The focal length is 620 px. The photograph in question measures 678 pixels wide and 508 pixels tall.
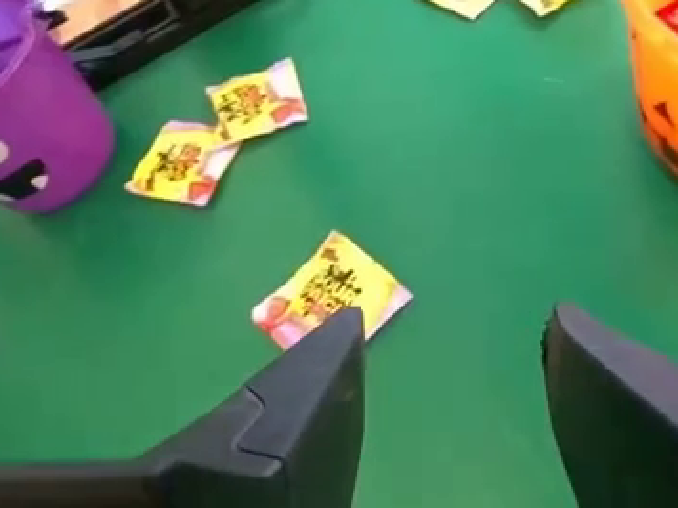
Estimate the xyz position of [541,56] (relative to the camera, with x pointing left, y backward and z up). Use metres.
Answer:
(-0.155, -0.454, 0.151)

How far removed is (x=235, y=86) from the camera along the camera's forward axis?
55.0cm

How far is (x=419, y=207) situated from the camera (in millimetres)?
429

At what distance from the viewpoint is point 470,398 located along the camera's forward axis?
0.355 meters

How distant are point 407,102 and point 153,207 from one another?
8.75 inches

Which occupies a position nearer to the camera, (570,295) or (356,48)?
(570,295)

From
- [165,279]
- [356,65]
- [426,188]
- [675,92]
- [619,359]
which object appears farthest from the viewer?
[356,65]

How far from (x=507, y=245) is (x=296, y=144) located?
0.195 meters

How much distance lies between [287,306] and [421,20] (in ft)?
0.903

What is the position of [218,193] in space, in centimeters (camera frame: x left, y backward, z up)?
(9.4, -50.0, 4.8)

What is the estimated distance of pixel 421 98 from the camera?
1.563ft

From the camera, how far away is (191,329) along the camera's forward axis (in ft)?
1.464

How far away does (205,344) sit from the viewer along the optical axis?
43.6 cm

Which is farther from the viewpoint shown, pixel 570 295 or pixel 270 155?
pixel 270 155

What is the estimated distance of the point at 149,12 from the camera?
639 mm

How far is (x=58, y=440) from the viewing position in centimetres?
44.1

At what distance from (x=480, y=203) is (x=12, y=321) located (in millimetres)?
373

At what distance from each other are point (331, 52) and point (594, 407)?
49.8 cm

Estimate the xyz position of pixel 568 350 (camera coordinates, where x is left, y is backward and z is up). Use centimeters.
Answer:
(-3.4, -8.9, -1.4)

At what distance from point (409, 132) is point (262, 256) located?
14.3 cm

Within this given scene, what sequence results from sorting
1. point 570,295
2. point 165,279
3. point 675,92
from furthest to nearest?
point 165,279
point 570,295
point 675,92

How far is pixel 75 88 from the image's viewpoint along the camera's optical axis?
50.1cm

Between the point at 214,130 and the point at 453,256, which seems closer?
the point at 453,256
